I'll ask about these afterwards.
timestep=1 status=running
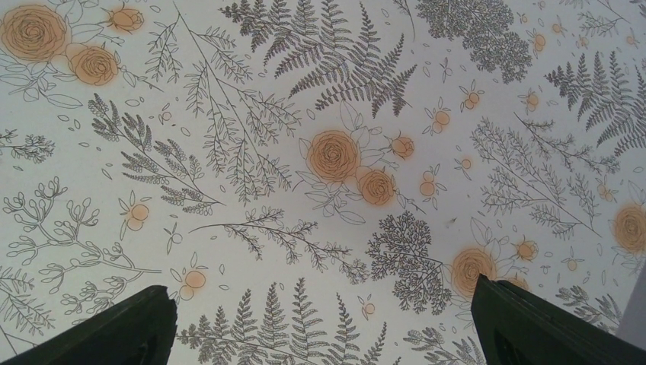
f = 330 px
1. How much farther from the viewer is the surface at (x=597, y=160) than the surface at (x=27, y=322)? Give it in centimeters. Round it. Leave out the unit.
10
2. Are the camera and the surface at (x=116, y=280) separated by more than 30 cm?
no
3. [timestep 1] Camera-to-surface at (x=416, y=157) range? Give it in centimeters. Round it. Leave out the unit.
26
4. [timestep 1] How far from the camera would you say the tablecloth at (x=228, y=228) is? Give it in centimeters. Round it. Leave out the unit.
23
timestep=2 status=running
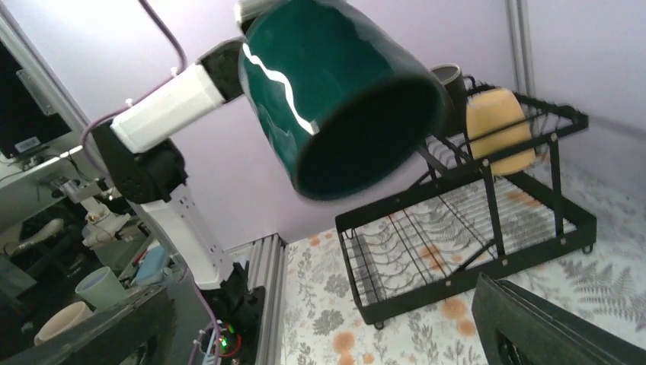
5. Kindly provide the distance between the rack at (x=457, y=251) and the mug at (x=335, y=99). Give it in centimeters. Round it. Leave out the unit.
60
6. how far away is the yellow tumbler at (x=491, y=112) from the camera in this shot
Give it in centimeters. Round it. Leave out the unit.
44
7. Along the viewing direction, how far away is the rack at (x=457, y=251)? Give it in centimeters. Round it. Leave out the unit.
65
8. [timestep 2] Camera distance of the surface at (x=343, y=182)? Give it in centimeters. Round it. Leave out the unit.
18
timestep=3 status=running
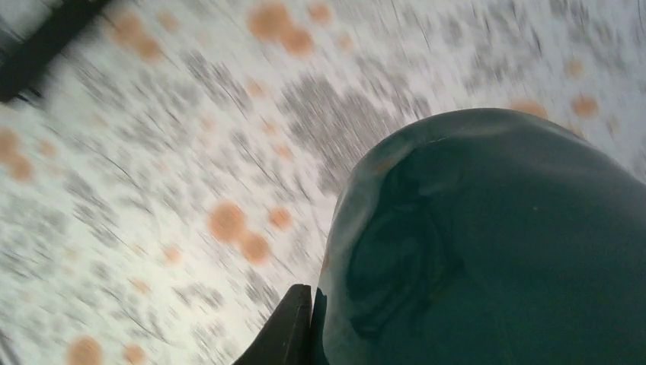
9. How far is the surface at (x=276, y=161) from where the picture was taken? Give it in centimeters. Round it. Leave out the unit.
33
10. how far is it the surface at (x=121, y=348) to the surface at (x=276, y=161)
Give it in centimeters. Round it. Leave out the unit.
25
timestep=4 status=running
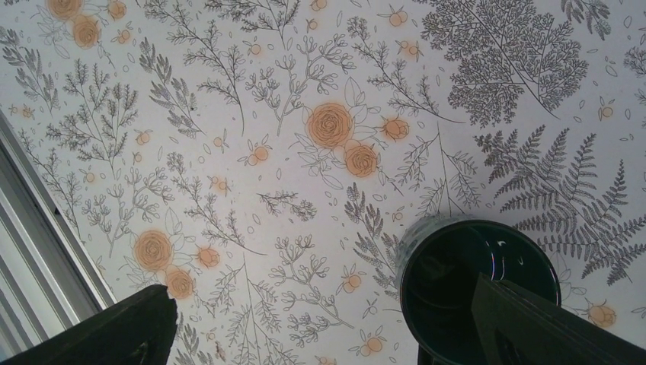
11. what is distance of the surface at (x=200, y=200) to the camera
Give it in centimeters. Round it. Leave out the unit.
30
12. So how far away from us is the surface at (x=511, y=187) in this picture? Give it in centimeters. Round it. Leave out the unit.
26
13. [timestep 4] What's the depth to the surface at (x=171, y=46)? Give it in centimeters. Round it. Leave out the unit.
30
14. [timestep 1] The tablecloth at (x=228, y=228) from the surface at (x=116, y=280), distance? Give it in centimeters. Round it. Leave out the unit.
8
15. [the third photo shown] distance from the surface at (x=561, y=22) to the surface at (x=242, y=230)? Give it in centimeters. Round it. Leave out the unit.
37
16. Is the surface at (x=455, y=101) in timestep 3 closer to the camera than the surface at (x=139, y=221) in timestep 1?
no
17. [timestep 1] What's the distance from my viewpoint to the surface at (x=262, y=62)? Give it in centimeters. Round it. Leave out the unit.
24
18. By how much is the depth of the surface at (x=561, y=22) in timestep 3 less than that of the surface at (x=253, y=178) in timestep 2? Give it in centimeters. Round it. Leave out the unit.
56
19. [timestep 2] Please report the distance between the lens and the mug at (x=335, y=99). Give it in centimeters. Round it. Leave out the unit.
13
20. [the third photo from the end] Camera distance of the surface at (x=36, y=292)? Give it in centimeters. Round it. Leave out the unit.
288
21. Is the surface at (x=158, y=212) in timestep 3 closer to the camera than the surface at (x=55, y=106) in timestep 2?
yes
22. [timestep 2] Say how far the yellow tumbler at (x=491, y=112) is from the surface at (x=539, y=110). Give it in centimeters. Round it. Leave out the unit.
14
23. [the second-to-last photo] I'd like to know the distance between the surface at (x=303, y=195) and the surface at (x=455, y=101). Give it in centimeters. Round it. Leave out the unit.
18
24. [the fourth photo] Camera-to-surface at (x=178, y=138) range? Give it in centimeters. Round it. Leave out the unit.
30
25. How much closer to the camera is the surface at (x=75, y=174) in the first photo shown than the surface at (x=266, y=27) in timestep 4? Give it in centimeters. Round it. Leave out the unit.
8
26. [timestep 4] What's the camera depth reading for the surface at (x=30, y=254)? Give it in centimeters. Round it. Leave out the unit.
32
